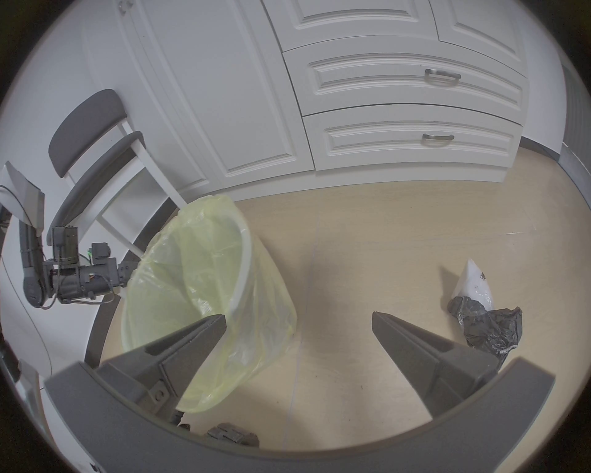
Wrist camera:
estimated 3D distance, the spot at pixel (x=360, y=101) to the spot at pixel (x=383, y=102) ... 6.2 centimetres
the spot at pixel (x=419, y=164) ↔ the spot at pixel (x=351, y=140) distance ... 24.3 centimetres
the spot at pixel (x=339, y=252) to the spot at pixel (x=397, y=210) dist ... 22.3 centimetres
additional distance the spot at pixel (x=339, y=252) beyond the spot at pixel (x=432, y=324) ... 16.9 centimetres
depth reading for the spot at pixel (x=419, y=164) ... 41.4 centimetres
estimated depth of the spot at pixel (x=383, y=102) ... 30.1 centimetres
